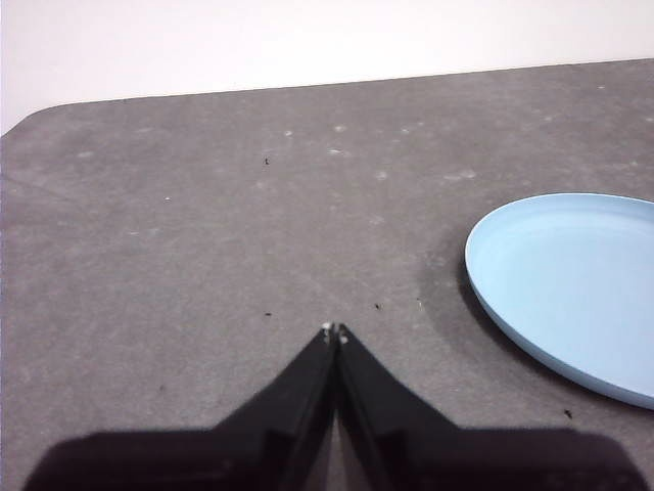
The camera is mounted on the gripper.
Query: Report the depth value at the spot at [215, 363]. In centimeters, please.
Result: approx. 27.1 cm
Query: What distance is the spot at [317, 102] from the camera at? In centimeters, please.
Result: approx. 65.7 cm
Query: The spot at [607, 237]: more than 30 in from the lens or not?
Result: no
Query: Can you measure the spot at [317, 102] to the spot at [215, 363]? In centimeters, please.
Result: approx. 47.4 cm
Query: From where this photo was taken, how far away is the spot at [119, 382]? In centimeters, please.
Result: approx. 26.2 cm
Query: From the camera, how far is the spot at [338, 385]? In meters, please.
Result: approx. 0.110 m
